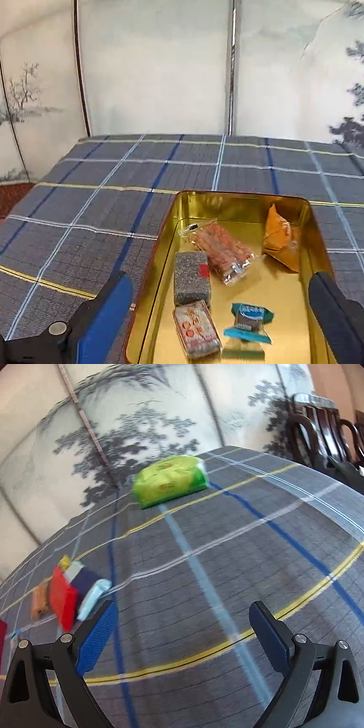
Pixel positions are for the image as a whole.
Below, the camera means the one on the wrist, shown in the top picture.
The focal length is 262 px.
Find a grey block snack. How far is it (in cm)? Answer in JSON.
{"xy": [192, 283], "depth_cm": 25.0}
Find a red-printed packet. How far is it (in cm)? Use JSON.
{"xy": [196, 328], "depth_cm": 21.1}
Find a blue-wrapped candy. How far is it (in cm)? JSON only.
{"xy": [248, 321], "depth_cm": 21.7}
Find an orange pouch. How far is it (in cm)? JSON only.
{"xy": [280, 238], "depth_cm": 30.2}
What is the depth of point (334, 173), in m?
0.51
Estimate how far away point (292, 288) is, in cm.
27.9
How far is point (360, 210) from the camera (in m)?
0.40
